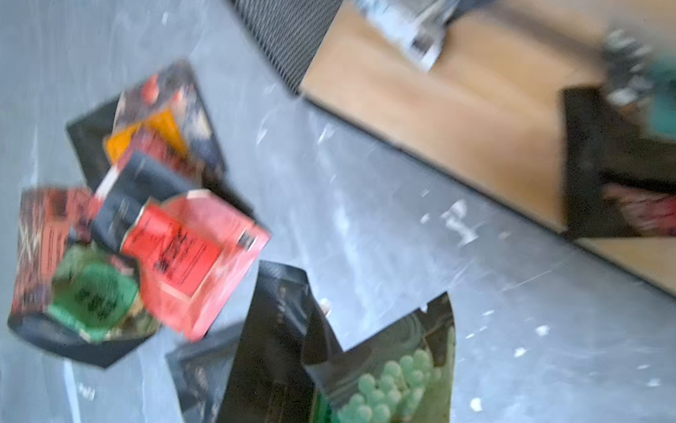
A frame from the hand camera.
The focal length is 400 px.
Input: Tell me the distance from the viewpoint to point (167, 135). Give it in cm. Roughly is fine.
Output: 29 cm or so.
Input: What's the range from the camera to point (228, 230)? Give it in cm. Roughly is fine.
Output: Its depth is about 27 cm.
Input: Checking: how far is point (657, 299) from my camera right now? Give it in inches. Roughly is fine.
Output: About 8 in.
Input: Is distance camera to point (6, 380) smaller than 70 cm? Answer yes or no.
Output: Yes
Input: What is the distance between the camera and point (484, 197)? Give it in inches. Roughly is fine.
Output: I'd say 9 in.
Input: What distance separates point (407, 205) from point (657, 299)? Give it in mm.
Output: It's about 153 mm.
